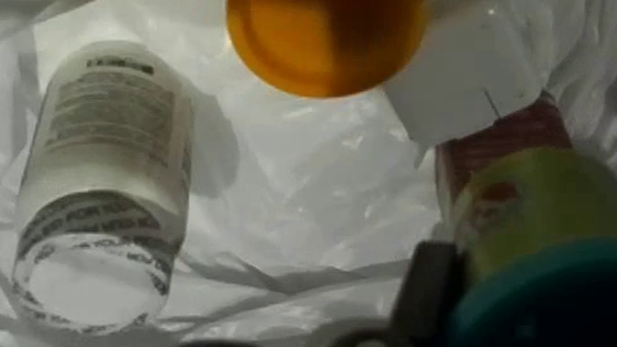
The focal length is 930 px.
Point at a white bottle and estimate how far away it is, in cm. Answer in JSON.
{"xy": [107, 168], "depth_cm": 24.7}
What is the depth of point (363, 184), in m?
0.334
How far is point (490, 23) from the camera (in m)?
0.272
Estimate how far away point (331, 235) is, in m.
0.346
